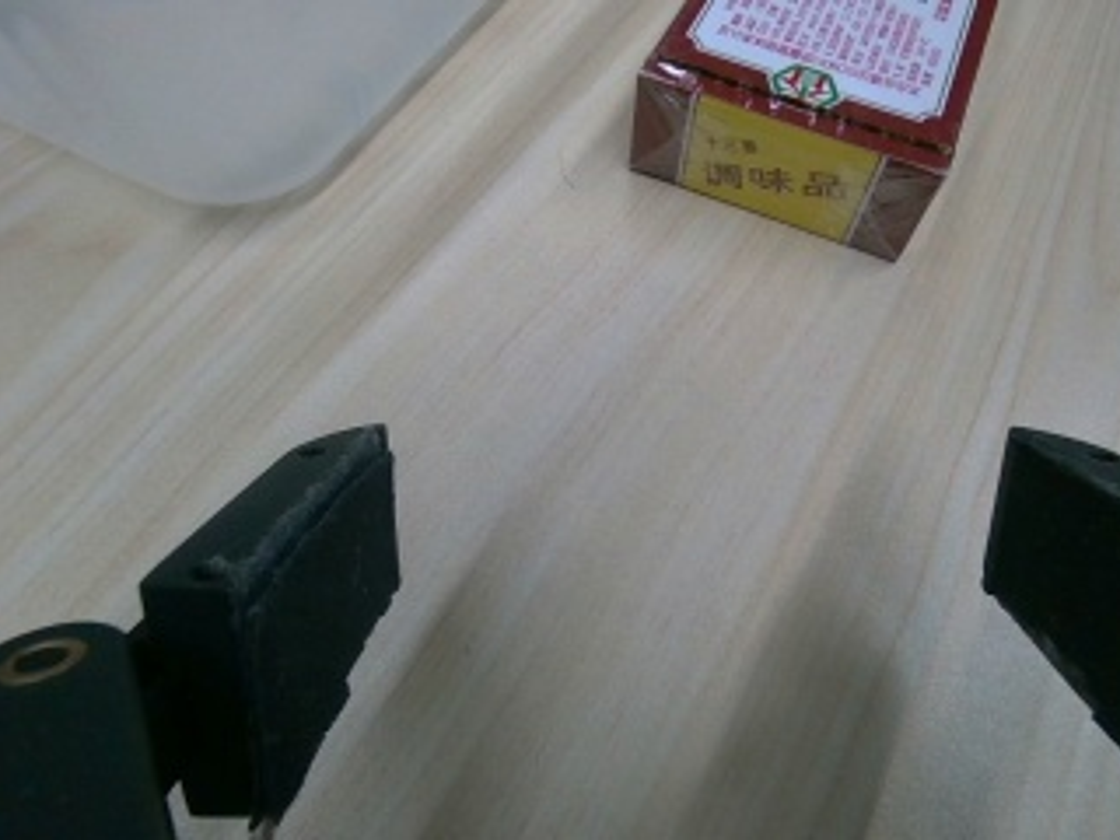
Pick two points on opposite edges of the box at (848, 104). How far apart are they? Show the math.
Real size ≈ 5.8 cm
Edges: (656, 51), (956, 134)
Apparent size = √((956 − 656)² + (134 − 51)²) = 311 px
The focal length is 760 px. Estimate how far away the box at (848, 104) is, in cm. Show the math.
Distance = focal length × real size ÷ apparent size = 760 × 5.8 ÷ 311 = 14.2 cm
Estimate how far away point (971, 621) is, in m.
0.12
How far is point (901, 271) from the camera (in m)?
0.15
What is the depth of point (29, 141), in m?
0.15
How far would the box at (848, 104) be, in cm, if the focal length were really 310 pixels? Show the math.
Distance = focal length × real size ÷ apparent size = 310 × 5.8 ÷ 311 = 5.8 cm
